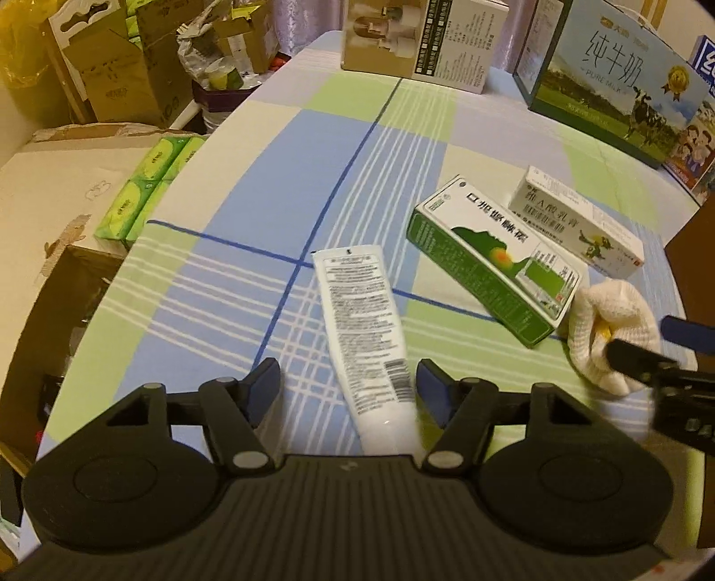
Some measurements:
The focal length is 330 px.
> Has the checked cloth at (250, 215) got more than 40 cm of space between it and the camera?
no
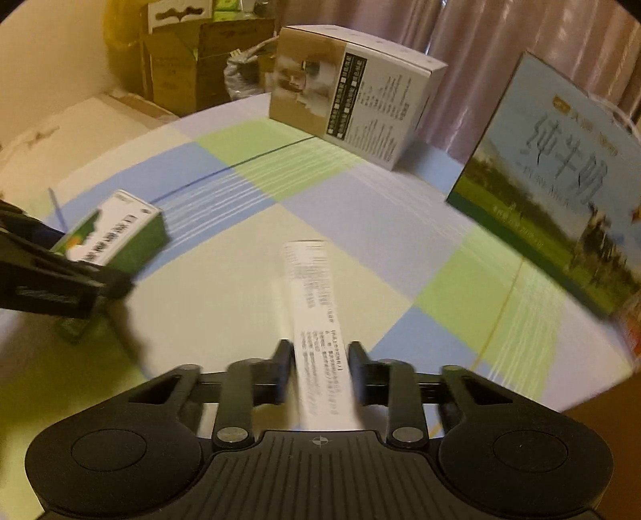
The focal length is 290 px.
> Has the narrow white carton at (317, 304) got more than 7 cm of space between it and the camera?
yes
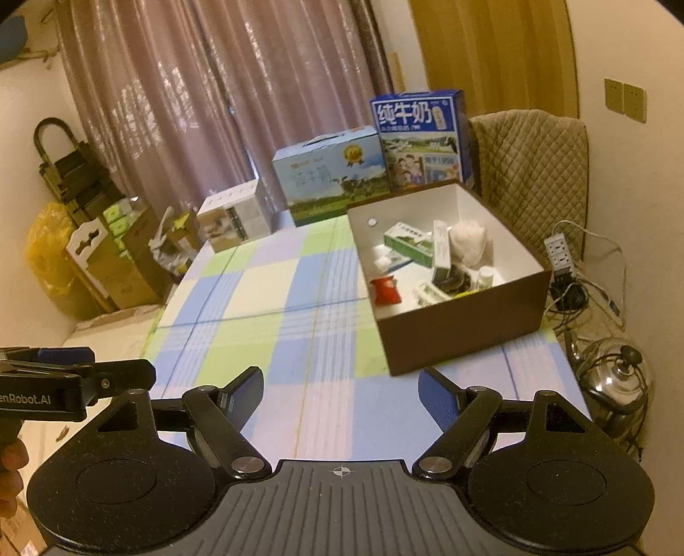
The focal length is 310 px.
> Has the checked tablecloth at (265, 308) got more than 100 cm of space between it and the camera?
no
